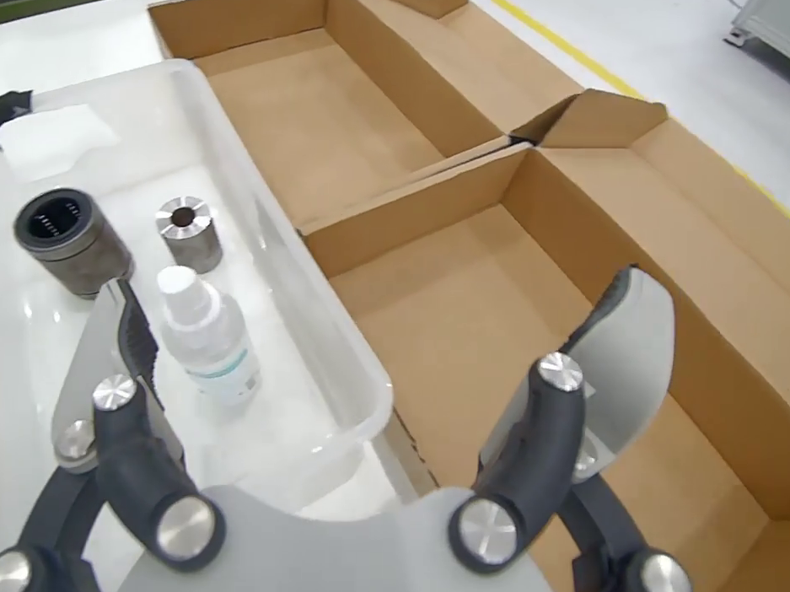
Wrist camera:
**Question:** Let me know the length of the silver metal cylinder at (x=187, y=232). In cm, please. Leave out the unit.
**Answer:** 6.2

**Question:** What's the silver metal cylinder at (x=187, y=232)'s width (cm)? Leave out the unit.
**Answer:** 3.5

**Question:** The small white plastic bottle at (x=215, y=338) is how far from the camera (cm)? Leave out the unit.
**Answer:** 19.0

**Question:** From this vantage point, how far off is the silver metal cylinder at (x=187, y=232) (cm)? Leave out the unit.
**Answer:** 28.1

